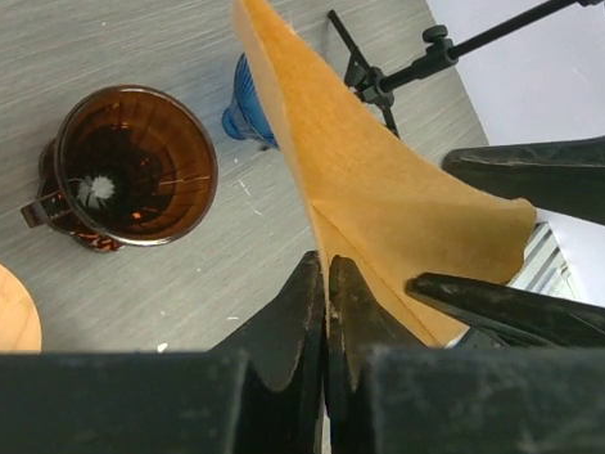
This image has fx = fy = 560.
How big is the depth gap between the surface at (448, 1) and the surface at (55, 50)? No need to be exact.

29 cm.

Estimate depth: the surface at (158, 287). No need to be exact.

44 cm.

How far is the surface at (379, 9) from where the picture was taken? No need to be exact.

64 cm.

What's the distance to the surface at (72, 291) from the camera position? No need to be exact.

41 cm.

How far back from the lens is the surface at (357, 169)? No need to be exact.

14 cm.

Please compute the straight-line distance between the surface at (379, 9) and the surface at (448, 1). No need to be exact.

13 cm.

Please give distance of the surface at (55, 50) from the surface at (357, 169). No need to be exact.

36 cm.

